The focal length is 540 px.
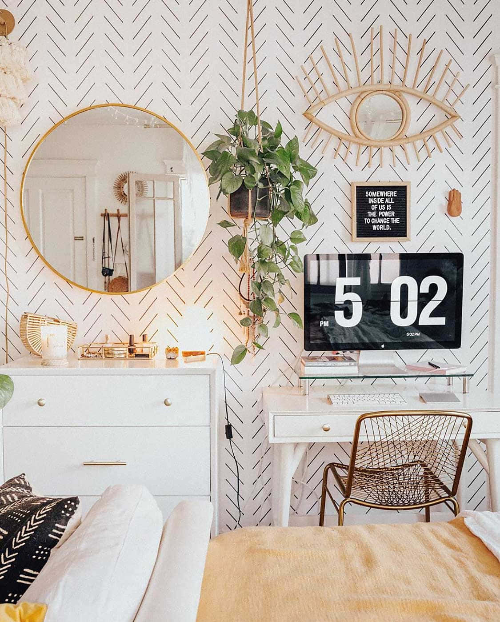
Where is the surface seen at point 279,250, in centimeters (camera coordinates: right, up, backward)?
(13, 27, -245)

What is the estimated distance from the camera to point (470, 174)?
9.16 feet

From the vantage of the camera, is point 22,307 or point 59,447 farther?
point 22,307

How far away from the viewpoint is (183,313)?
2.77m

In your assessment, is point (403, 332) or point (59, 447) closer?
point (59, 447)

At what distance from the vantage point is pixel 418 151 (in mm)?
2779

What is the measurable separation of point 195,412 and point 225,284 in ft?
2.37

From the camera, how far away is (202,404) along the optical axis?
2336mm

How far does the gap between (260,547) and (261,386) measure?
1.38 m

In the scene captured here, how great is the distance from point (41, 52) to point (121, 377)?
166 centimetres

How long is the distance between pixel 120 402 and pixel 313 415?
2.73 feet

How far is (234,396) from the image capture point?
2.82 meters

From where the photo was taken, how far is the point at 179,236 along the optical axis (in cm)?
271

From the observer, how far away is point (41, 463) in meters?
2.35

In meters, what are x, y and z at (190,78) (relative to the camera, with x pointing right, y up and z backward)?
(-0.29, 1.15, -2.70)

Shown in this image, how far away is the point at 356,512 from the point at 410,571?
1.59 m

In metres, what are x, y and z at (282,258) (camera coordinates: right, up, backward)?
(0.15, 0.25, -2.54)

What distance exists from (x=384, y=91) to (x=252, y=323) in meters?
1.34

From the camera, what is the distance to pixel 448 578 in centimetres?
130

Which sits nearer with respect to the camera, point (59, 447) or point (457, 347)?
point (59, 447)

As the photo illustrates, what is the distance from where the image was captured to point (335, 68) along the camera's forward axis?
272cm
